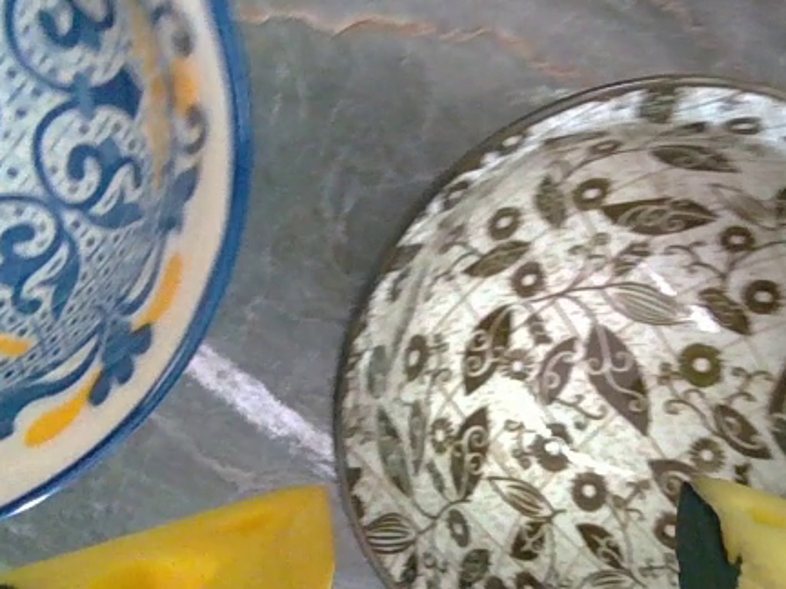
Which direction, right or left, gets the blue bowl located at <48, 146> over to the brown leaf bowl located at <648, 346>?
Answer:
Right.
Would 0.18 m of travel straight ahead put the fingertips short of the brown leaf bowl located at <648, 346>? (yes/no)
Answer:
No.
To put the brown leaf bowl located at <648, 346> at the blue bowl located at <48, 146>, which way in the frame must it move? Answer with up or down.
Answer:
Up.
